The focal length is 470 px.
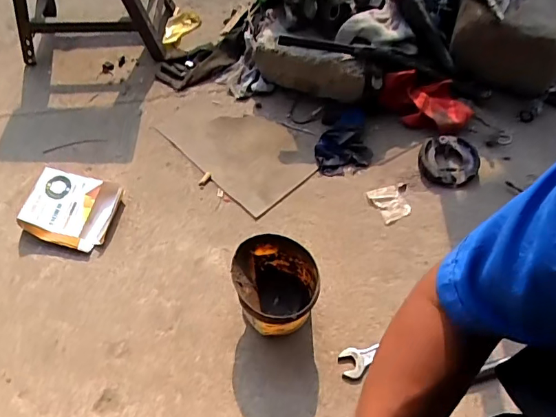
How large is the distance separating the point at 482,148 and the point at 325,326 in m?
0.431

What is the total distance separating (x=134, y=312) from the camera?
71.6 cm

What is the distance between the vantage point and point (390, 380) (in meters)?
0.399

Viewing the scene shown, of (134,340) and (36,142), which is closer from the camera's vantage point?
(134,340)

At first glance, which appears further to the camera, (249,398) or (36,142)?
(36,142)

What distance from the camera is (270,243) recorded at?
2.269 feet

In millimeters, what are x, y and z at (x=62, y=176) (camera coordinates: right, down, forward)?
(-370, -55, 799)

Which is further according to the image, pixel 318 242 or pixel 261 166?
pixel 261 166

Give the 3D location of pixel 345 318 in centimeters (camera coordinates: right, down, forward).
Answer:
(10.4, 16.9, 71.4)

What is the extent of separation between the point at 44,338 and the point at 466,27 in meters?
0.842

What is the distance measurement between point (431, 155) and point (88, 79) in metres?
0.688

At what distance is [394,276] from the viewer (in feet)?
2.445

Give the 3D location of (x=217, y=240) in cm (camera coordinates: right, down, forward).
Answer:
(-10.1, 5.4, 78.5)

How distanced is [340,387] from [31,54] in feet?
2.824

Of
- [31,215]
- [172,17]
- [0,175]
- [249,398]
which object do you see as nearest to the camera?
[249,398]

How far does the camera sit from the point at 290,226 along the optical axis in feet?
2.626

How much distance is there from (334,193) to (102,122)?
1.493 feet

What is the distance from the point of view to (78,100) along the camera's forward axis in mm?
915

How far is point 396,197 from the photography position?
813mm

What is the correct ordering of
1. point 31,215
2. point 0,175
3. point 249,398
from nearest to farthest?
point 249,398, point 31,215, point 0,175

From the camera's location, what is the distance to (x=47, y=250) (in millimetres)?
761

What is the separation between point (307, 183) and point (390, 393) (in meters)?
0.495

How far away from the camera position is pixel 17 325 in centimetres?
70.4
